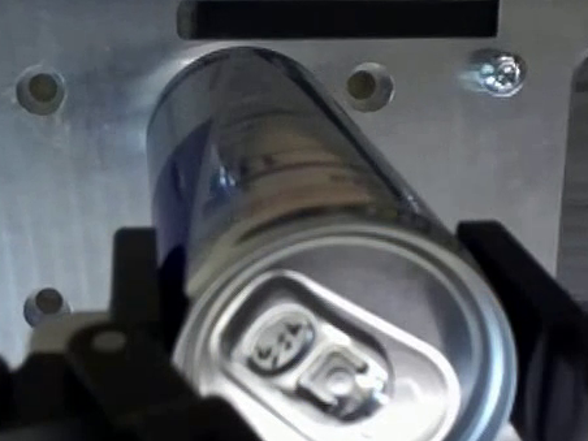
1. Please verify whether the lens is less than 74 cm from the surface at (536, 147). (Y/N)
Y
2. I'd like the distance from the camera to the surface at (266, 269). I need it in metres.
0.139 m
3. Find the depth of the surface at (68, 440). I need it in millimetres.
113 mm
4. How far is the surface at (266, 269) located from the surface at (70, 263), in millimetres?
168 mm
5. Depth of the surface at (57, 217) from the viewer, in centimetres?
28.9 cm
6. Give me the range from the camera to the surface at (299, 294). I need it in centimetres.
14.1 cm
